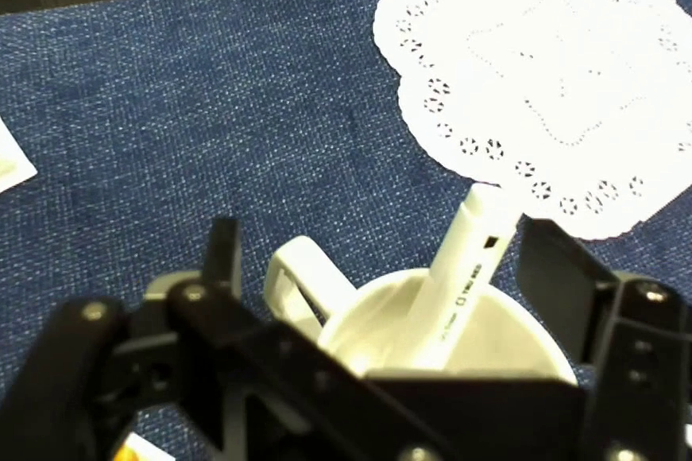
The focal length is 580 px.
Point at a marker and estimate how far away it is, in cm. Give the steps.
Position in the image: (483, 227)
Edges: (429, 270), (480, 296)
Apparent size = √((480 − 429)² + (296 − 270)²) = 57 px
True size ≈ 1.8 cm
Depth = focal length × true size ÷ apparent size = 580 × 1.8 ÷ 57 = 18.3 cm
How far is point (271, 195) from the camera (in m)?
0.320
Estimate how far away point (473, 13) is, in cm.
41.5
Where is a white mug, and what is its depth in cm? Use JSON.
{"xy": [508, 346], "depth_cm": 22.1}
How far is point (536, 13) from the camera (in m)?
0.426
